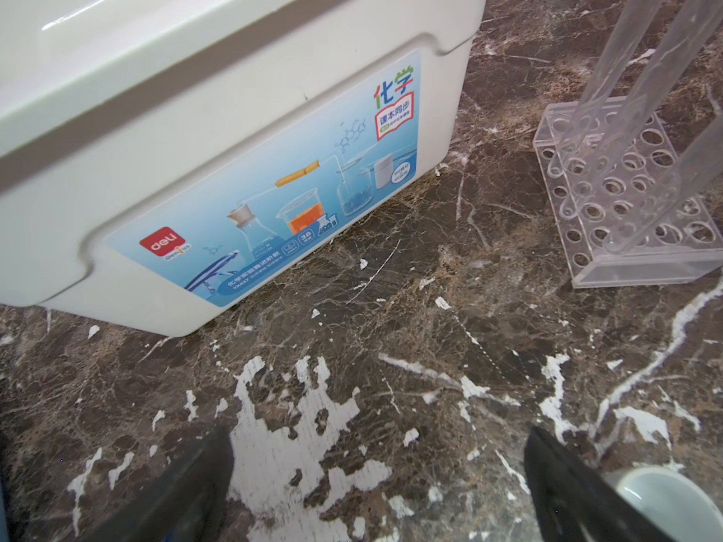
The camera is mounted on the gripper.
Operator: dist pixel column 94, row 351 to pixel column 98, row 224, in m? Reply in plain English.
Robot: It's about 0.177m.
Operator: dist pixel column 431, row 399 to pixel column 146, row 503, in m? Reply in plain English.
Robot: It's about 0.160m.
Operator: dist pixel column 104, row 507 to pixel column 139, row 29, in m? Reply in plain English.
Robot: It's about 0.259m.
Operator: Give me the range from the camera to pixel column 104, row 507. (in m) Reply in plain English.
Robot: 0.205m, roughly.
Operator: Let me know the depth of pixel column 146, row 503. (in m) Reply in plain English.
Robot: It's about 0.068m away.
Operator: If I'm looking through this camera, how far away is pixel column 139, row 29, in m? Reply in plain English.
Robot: Roughly 0.093m from the viewpoint.
